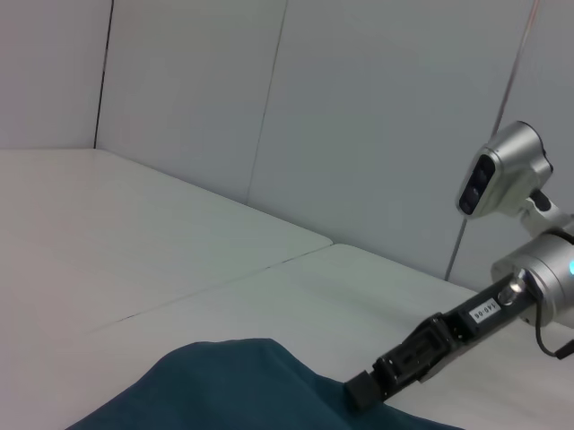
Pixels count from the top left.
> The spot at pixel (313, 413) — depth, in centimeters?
about 42.5 cm
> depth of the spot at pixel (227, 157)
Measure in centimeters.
about 103.0 cm
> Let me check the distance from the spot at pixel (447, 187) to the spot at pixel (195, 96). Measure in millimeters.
about 503 mm
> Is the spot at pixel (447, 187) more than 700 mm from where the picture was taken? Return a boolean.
true
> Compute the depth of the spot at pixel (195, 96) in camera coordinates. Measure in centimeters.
about 104.7 cm
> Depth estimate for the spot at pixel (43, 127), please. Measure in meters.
about 1.057 m
